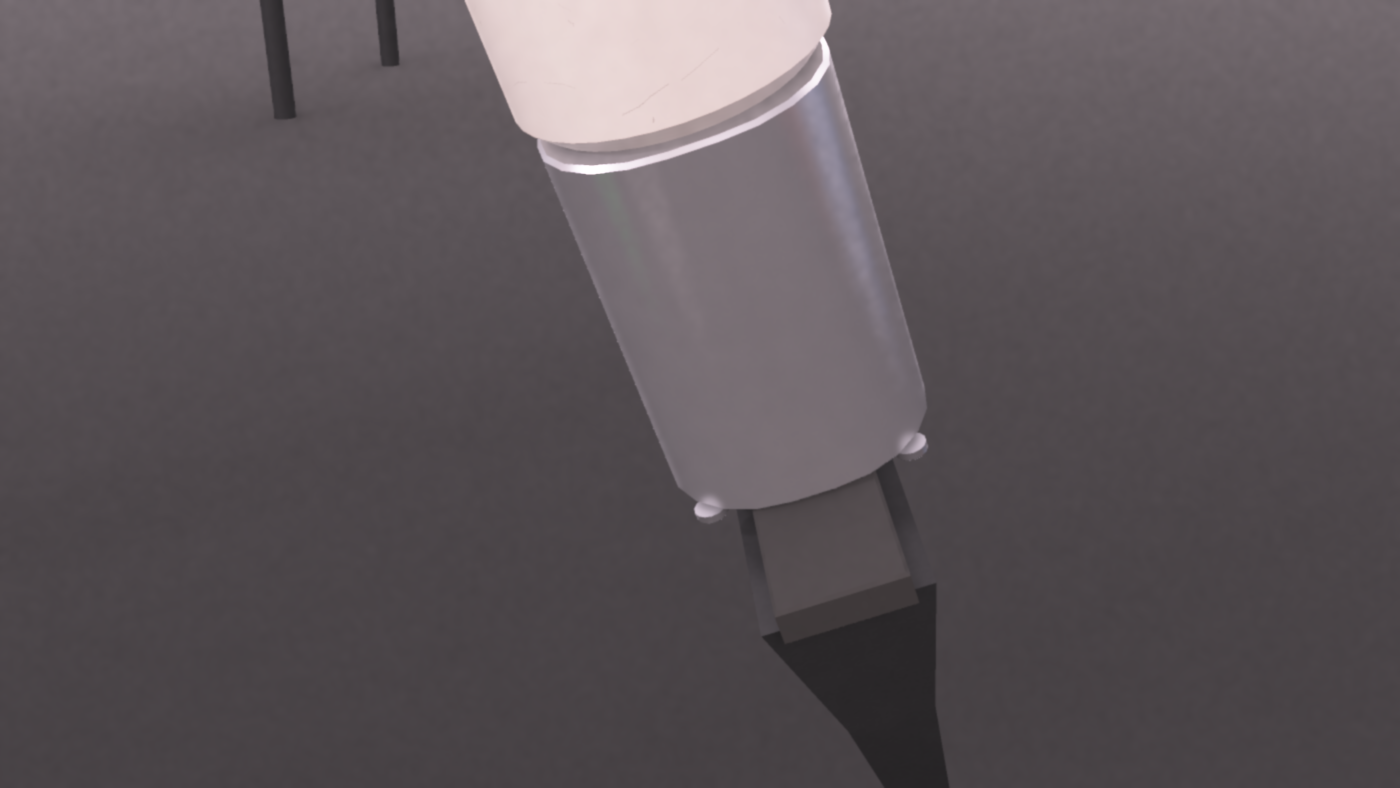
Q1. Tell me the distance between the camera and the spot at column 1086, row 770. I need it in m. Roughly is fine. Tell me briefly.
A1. 0.64 m or so.

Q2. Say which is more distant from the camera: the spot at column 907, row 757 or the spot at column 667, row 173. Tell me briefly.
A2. The spot at column 907, row 757, by depth.

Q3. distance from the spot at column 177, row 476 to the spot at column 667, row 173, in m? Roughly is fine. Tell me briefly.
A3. The distance is about 0.81 m.

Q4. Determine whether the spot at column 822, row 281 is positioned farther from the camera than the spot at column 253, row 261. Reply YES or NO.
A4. NO

